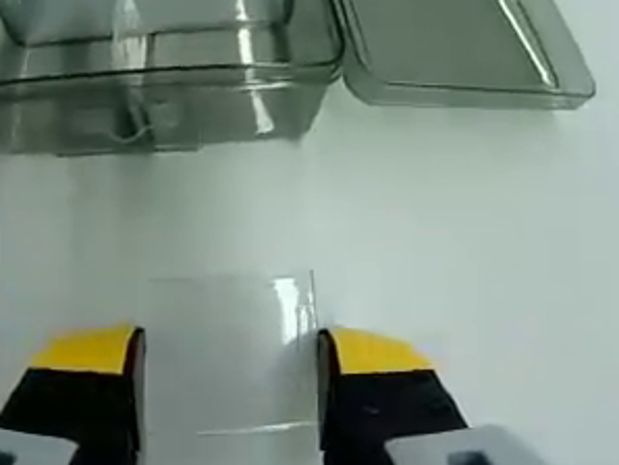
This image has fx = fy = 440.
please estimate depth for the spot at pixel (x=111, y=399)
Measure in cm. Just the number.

8.0

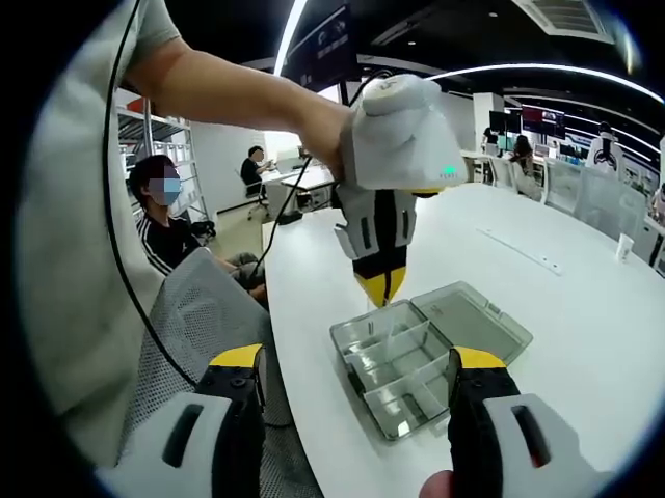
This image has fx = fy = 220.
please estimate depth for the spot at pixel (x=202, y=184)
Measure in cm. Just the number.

342.5

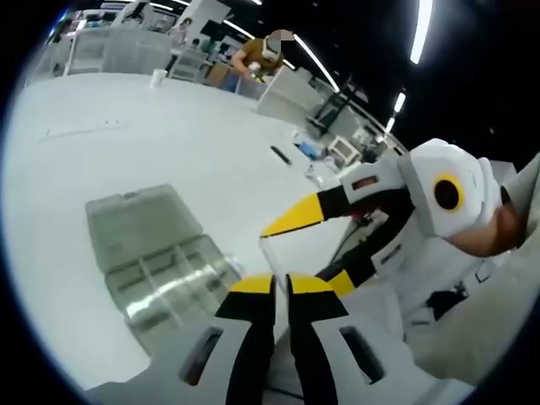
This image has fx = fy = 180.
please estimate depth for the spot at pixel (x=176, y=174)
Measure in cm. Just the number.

33.3

